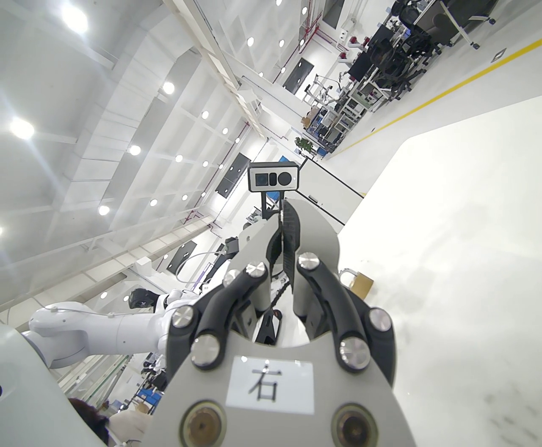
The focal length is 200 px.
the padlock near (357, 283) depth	0.4 m.
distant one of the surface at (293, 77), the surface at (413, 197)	The surface at (293, 77).
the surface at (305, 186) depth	2.3 m.
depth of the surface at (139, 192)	4.3 m.
